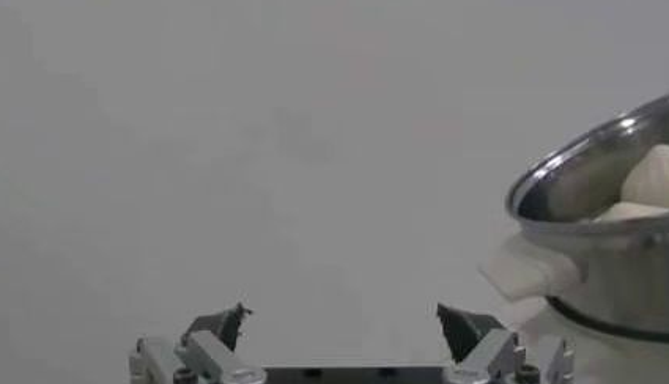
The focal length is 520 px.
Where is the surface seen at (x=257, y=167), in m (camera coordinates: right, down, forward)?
(-0.095, -0.029, 0.627)

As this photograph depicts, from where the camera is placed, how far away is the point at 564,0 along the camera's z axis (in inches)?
25.36

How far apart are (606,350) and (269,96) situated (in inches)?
17.32

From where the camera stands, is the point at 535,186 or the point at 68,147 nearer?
the point at 535,186

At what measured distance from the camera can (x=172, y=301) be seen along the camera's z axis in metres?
0.63

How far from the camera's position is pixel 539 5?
641 millimetres

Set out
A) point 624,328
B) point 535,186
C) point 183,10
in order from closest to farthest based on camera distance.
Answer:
1. point 624,328
2. point 535,186
3. point 183,10

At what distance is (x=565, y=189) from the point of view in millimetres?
447

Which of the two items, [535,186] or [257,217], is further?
[257,217]

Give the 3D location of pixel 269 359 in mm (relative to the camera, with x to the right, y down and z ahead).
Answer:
(-82, 211, 646)

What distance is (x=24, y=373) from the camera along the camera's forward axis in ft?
2.08

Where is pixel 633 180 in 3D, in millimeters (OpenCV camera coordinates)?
(245, -10, 432)

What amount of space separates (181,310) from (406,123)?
0.36 m

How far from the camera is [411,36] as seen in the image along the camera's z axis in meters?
0.63

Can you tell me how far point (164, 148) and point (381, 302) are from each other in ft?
1.08

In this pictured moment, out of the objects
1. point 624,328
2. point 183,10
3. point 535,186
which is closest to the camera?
point 624,328

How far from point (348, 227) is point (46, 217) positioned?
37.1 centimetres

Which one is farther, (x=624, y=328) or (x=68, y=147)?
(x=68, y=147)

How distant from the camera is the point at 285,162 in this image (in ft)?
2.06

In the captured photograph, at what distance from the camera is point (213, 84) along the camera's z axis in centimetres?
61.4

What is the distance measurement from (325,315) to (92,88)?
0.40m

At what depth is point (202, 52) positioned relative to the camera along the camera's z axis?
610mm

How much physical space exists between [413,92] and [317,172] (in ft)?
0.50
